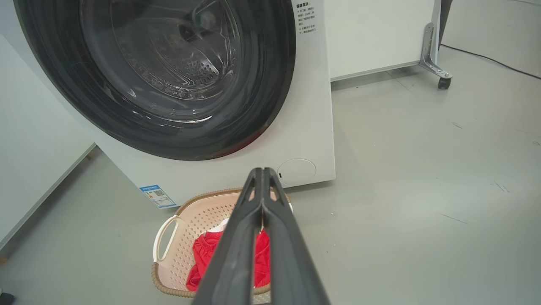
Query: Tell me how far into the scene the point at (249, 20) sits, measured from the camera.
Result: About 34.8 cm
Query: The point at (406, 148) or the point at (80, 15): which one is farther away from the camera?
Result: The point at (406, 148)
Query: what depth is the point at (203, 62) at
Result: About 44.2 cm
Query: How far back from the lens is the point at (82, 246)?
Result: About 75.5 cm
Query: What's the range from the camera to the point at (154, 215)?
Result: About 77.6 cm
